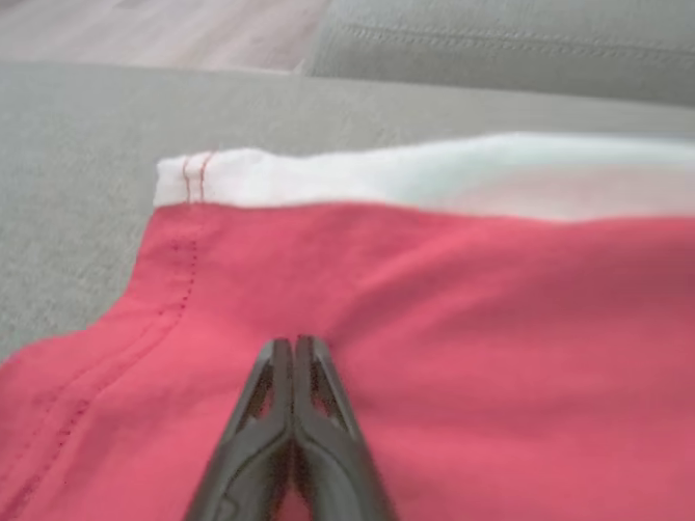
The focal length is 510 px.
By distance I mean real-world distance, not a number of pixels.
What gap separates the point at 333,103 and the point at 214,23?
1.314m

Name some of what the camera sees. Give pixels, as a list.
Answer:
- white band [503, 180]

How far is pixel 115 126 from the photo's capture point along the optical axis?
226 millimetres

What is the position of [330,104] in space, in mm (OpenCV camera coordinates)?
(-8, -70, 240)

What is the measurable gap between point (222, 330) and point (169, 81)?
0.614 ft

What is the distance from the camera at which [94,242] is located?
6.38 inches

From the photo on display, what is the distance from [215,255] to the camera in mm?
134

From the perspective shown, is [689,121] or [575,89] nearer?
[689,121]

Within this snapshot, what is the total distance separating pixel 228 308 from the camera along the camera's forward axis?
0.415ft

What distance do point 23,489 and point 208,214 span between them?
3.20 inches

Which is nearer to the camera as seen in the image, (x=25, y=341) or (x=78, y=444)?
(x=78, y=444)

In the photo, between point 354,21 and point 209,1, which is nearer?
point 354,21

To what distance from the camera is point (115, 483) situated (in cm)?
9.2

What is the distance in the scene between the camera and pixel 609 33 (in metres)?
0.387

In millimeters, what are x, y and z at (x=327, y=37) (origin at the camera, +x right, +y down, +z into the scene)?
(-19, -191, 463)

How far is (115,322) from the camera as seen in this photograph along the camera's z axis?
129mm

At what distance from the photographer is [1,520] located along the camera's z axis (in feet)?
0.294
